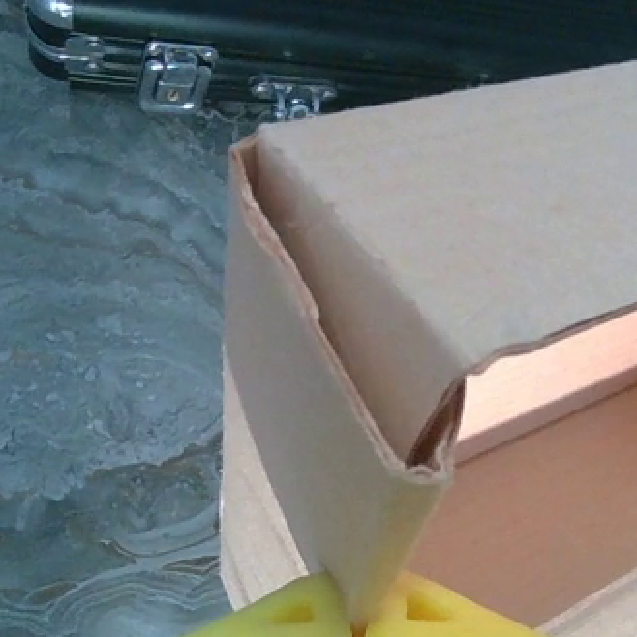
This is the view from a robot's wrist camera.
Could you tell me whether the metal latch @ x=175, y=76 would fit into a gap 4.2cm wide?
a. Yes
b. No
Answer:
a
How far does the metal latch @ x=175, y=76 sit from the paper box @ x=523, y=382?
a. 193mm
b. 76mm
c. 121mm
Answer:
a
